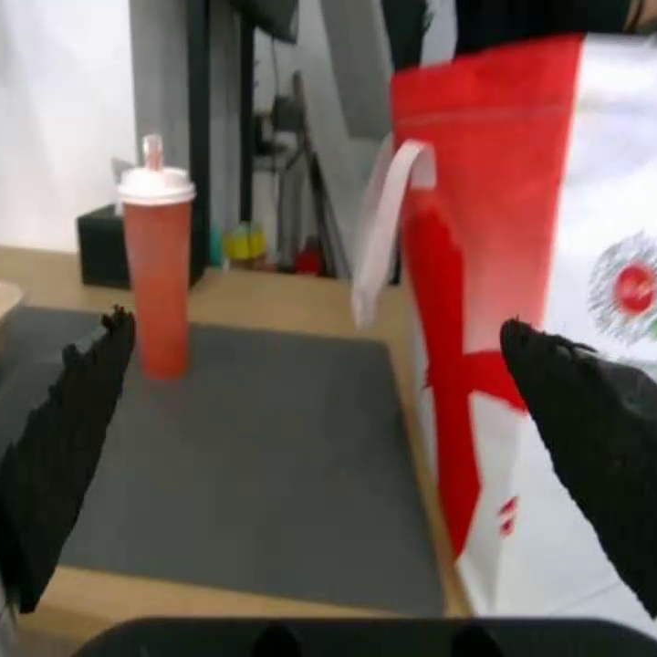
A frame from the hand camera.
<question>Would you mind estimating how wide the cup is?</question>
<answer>It measures about 7.0 cm.</answer>
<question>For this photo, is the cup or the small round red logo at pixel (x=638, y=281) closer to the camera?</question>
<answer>Closer: the small round red logo</answer>
